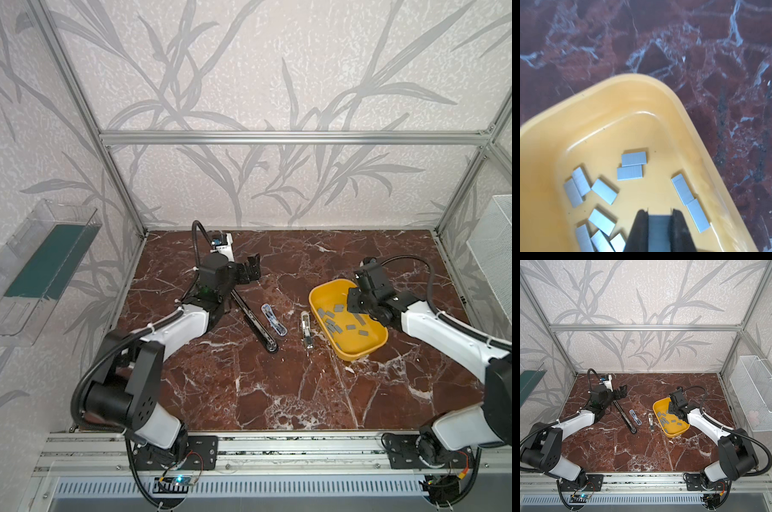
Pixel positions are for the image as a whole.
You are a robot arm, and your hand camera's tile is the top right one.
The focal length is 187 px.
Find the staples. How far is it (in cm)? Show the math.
Pixel: (633, 158)
Endpoints: (621, 160), (646, 157)
Apparent size = √((646 - 621)² + (160 - 157)²) = 25 px
Actual size ≈ 2.7 cm
Depth = focal length · actual size / apparent size = 187 · 2.7 / 25 = 20.2 cm
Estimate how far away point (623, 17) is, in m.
0.26
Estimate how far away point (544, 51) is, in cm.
25.3
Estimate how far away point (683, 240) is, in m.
0.07
